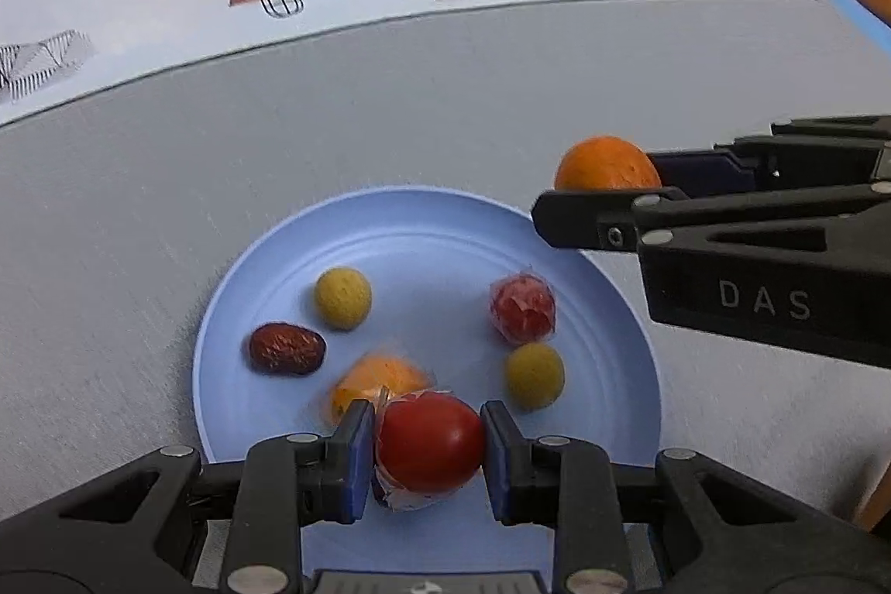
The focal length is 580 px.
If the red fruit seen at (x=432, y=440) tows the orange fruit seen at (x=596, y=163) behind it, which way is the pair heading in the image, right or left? Left.
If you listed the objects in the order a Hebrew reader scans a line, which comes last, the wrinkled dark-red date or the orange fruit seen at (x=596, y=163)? The wrinkled dark-red date.
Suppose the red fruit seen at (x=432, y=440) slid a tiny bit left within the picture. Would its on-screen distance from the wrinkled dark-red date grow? No.
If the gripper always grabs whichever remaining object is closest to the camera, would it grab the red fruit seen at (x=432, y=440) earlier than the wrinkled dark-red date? Yes.
